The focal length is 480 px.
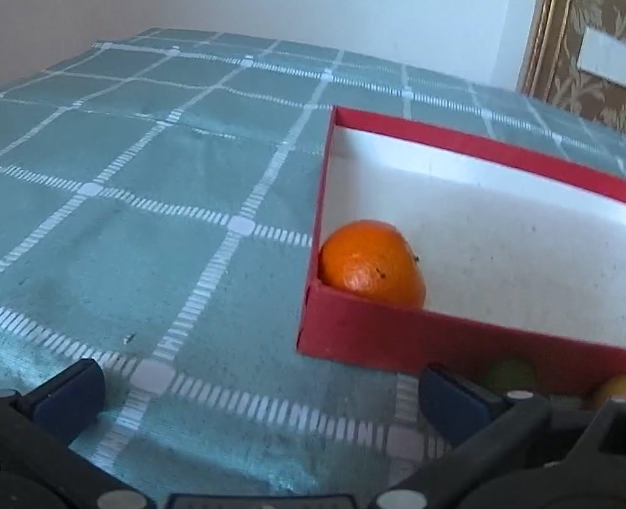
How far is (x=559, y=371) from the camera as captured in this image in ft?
0.524

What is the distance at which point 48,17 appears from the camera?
70.2cm

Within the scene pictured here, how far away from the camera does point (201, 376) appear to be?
15.8cm

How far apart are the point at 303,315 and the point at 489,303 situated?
0.333 feet

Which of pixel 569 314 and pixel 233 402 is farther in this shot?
pixel 569 314

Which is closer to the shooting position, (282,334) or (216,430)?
(216,430)

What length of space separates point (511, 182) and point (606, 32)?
738mm

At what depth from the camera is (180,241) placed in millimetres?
219

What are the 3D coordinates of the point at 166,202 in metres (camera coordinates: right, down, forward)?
(-0.077, -0.028, 0.243)

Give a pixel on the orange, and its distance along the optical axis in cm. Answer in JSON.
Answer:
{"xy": [370, 264], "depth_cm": 16.0}

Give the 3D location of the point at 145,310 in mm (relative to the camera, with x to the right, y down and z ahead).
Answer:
(-65, 22, 179)

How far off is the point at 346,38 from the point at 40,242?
2.457 feet

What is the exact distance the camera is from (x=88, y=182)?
0.248 m

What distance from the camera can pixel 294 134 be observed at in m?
0.345

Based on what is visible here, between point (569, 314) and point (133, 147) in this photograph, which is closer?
point (569, 314)

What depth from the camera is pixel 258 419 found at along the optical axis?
14.8cm

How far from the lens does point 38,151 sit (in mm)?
269

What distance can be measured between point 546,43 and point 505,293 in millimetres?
751
